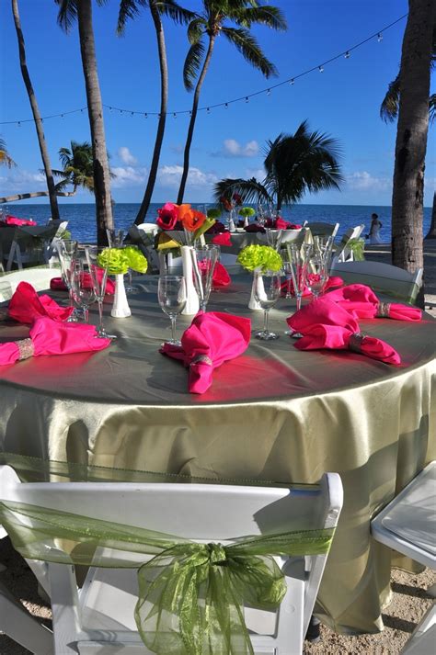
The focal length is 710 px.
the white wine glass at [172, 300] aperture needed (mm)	63
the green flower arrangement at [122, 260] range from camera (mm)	1991
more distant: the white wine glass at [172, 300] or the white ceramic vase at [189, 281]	white ceramic vase
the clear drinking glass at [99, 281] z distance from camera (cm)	187
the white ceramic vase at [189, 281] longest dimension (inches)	8
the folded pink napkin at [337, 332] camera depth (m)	1.75
